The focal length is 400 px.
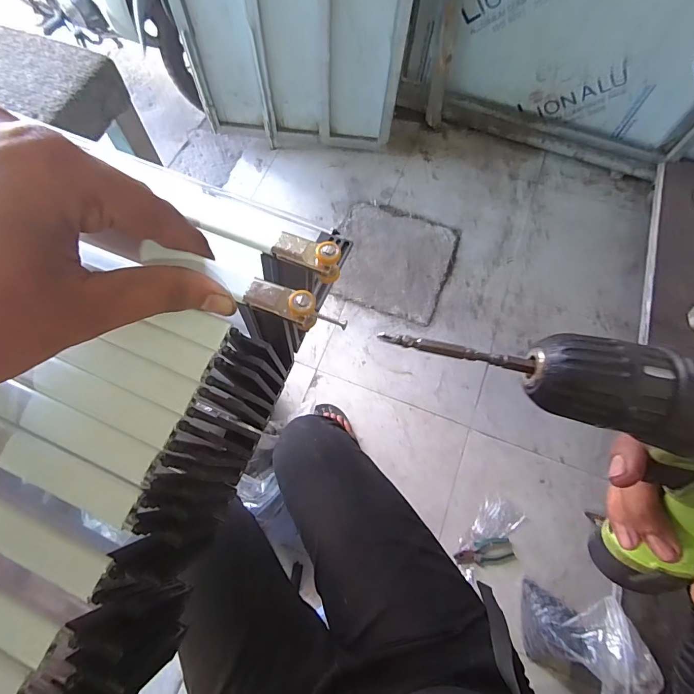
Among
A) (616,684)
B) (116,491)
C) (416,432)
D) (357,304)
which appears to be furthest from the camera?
(357,304)

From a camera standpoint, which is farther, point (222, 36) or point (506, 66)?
point (506, 66)

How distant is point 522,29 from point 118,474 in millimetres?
1711

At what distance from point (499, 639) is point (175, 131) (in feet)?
6.939

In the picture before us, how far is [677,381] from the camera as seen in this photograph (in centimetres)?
16.4

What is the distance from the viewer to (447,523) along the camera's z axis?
1.079 meters

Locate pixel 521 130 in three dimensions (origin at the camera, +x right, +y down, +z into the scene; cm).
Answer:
(66.4, -82.9, 154.5)

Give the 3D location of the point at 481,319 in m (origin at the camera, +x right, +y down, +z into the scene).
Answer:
(0.441, -0.093, 1.327)

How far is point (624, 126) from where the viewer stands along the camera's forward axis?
1409 mm

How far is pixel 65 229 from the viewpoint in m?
0.136

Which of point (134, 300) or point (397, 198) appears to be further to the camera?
point (397, 198)

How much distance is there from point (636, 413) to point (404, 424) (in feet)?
3.431

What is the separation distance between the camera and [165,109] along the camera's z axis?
1.826 metres

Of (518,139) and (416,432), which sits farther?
(518,139)

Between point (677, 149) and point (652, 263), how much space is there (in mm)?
439

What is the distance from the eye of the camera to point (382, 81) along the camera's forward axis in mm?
1286

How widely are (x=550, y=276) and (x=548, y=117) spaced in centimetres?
61.8

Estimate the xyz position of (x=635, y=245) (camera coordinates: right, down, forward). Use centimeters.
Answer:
(97.3, -34.5, 138.9)

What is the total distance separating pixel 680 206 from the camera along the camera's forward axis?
1.268 meters

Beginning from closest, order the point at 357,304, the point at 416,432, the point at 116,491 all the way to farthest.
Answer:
the point at 116,491 < the point at 416,432 < the point at 357,304

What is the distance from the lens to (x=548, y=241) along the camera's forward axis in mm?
1430

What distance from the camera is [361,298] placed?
1.357 meters

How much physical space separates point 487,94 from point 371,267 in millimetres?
799
